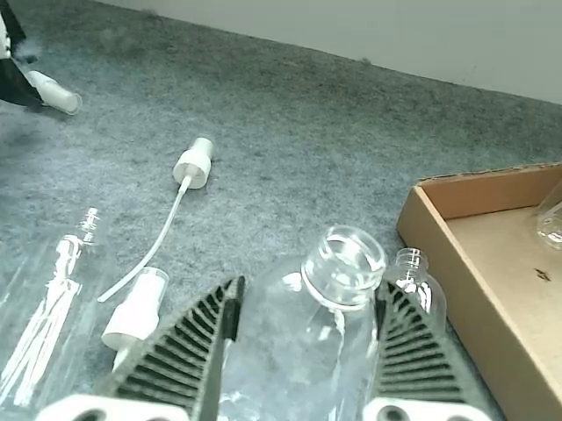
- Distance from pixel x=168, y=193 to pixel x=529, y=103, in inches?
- 14.8 in.
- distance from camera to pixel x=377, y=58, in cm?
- 42.9 cm.
